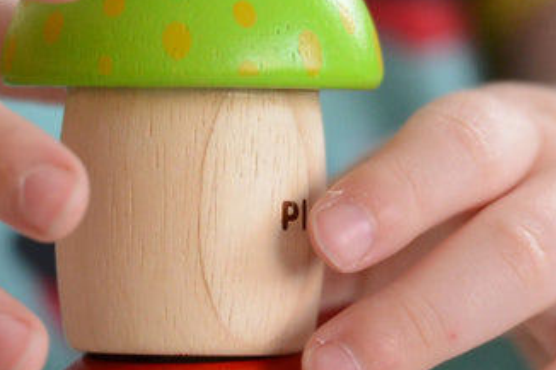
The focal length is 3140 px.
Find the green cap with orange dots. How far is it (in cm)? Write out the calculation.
Pixel: (202, 21)
Endpoints: (11, 29), (367, 14)
Apparent size = sqrt((367 - 11)**2 + (29 - 14)**2) = 356 px
Real size ~ 4.7 cm
Distance from the camera = focal length * real size / apparent size = 3140 * 4.7 / 356 = 41.5 cm
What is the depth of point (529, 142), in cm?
44.5
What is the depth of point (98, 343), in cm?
42.4
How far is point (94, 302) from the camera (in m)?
0.42
